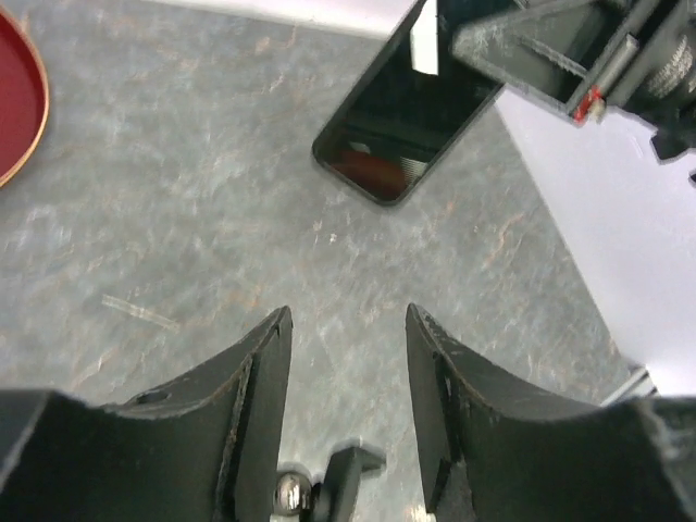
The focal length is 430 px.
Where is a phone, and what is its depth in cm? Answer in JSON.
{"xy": [417, 97], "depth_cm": 26.2}
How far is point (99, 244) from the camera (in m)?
0.39
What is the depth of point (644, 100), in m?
0.27
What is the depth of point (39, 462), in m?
0.04
